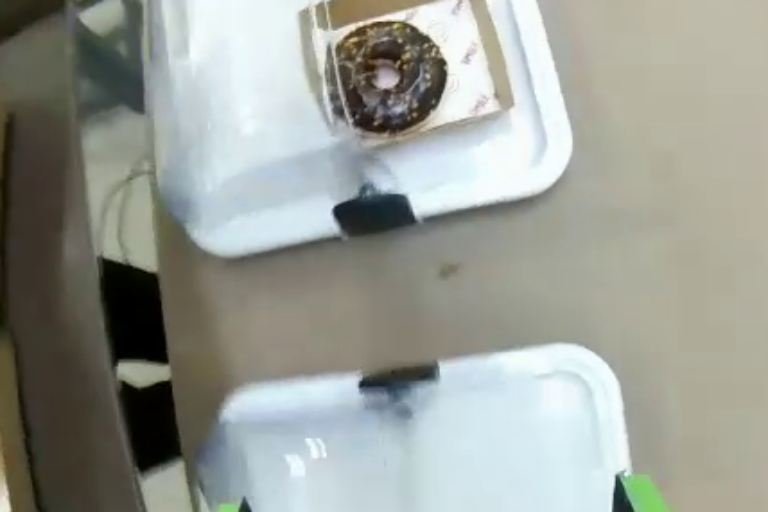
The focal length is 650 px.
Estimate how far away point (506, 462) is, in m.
0.469
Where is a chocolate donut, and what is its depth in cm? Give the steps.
Location: (370, 47)
Edge pixels: (329, 78), (447, 78)
Size in the image = 447 − 329 = 118 px
Actual size ≈ 9.0 cm
Distance = focal length × actual size ÷ size in the image = 650 × 9.0 ÷ 118 = 49.6 cm
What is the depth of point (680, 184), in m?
0.475
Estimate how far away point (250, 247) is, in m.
0.484
